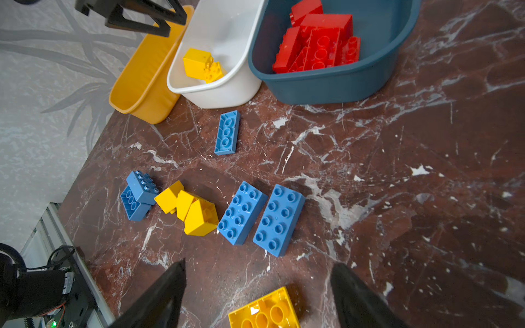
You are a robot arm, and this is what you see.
1. Does the yellow lego at pixel (268,312) have to move farther from or closer to the camera to get to the white tub at pixel (221,29)?
Farther.
2. Which direction on screen, down or up, brings the white tub at pixel (221,29) to the yellow lego at pixel (268,312)?
Down.
3. To bring the white tub at pixel (221,29) into line with the stationary gripper, toward which side of the picture should it be moved?
Right.
4. is the robot hand on the right or left of the yellow lego at pixel (268,312) in this shot?
Left.
